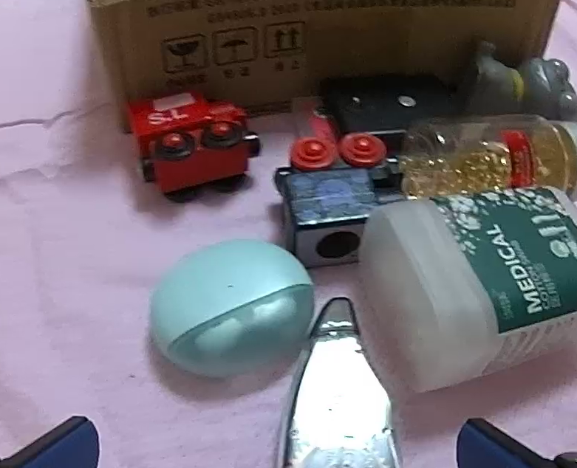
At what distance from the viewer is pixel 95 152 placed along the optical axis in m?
0.261

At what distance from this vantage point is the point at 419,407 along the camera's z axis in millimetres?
181

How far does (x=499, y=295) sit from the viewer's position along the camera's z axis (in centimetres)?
16.3

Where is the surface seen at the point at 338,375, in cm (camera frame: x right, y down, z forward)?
(1.7, 4.7, 18.1)

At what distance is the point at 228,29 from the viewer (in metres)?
0.240

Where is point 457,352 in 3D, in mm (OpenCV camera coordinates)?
(52, 35, 159)

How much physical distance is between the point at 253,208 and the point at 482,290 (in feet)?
0.361

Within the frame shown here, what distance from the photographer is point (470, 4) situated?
0.257 meters

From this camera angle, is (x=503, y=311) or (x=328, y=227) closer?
(x=503, y=311)

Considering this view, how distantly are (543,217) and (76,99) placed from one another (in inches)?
9.72

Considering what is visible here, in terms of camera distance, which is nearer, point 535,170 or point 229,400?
point 229,400

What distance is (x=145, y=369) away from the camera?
18.7cm

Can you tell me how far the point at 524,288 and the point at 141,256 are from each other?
147 mm

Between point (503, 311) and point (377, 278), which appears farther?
point (377, 278)

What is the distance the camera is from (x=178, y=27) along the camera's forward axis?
0.761 ft

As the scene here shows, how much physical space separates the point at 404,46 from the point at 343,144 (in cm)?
8.2

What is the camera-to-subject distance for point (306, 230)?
201mm
